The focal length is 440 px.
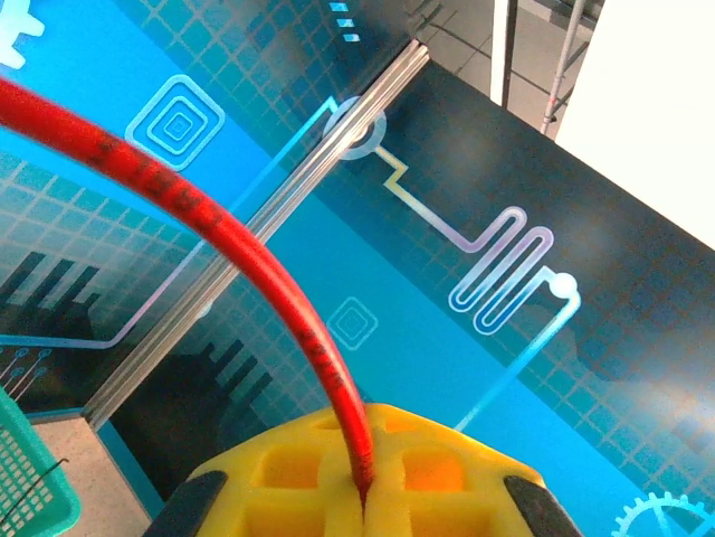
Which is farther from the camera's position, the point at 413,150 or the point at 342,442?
the point at 413,150

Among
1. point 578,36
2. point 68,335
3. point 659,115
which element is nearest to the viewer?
point 68,335

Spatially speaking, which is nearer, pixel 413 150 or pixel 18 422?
pixel 18 422

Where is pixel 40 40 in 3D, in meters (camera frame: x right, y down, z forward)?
(-0.300, -0.215, 0.408)

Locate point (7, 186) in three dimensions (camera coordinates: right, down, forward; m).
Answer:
(-0.385, -0.089, 0.472)

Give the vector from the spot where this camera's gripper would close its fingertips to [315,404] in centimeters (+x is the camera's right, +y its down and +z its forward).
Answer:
(-7.4, 20.4, 66.5)

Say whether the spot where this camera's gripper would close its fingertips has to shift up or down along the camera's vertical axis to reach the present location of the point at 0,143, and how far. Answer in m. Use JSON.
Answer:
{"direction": "up", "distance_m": 0.161}

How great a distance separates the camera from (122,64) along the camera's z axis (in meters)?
0.47

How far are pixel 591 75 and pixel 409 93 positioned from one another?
175.2 centimetres

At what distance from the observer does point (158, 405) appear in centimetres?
83.6

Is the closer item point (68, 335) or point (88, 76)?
point (88, 76)

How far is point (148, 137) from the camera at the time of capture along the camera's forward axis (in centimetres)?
55.5

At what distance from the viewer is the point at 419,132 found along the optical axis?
2.603 feet

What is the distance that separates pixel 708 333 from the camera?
24.19 inches

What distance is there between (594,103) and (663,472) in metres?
2.13

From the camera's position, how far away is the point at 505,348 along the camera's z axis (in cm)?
68.8

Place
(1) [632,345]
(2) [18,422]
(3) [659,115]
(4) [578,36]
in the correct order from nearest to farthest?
1. (2) [18,422]
2. (1) [632,345]
3. (3) [659,115]
4. (4) [578,36]

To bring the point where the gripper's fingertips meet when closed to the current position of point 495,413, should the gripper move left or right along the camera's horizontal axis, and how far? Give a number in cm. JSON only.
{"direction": "right", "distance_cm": 21.4}

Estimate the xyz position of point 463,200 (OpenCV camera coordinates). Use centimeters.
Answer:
(18.2, -11.5, 74.9)

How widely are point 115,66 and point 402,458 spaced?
1.788 ft

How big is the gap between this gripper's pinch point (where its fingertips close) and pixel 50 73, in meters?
0.51

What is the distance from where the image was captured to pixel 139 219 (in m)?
0.64

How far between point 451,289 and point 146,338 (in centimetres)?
58.2

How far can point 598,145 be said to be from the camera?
96.04 inches

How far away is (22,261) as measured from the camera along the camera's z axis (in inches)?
21.40

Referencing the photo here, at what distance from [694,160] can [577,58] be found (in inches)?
38.51

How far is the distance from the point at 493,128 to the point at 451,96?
9.9 cm
